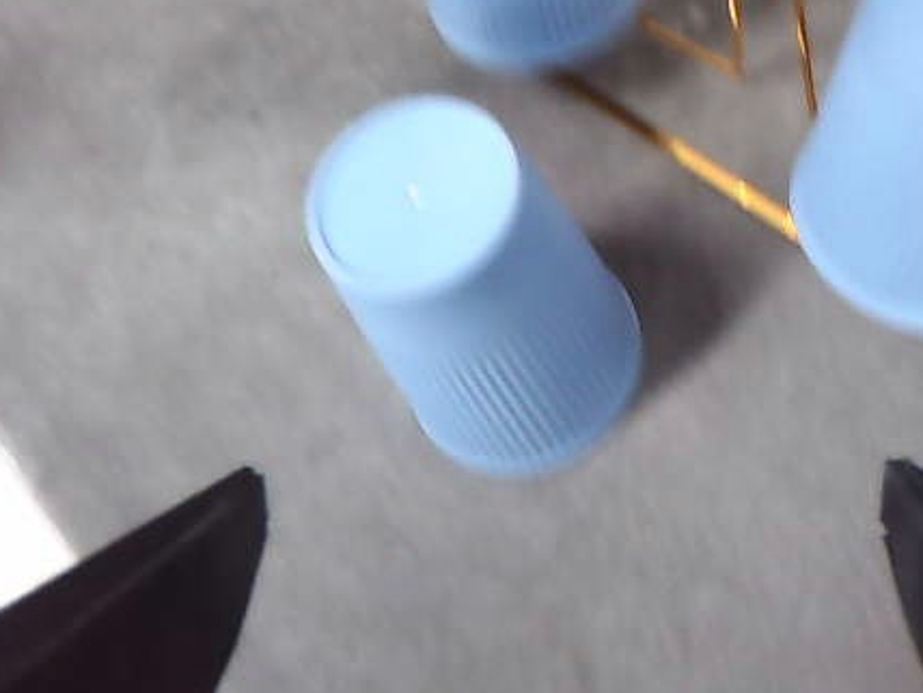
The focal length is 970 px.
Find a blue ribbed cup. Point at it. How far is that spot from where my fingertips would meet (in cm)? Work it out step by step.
Where the fingertips would meet: at (581, 496), depth ≈ 12.3 cm
Blue ribbed cup: at (473, 281), depth ≈ 23.3 cm
Ahead = object depth - fingertip depth = 23.3 - 12.3 = 11.0 cm
Right of the fingertips ≈ -2.5 cm
Down from the fingertips ≈ -2.5 cm
Distance = sqrt(ahead^2 + right^2 + down^2) = sqrt(11.0^2 + (-2.5)^2 + (-2.5)^2) = 11.6 cm
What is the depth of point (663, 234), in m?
0.342
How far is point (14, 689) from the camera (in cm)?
7.6
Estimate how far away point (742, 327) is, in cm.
31.9
